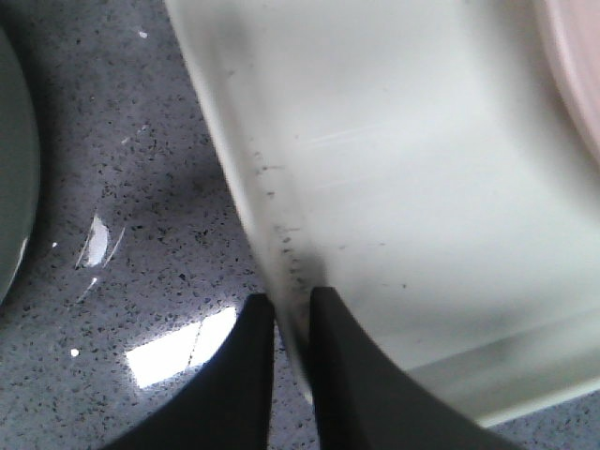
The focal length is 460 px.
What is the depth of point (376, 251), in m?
0.138
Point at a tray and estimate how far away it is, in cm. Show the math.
Pixel: (394, 187)
Opposite edges: (249, 241), (573, 127)
Apparent size = sqrt((573 - 249)^2 + (241 - 127)^2) = 343 px
True size: about 10.2 cm
Depth = focal length * true size / apparent size = 460 * 10.2 / 343 = 13.7 cm
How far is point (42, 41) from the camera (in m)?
0.236
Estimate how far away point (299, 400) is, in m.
0.160
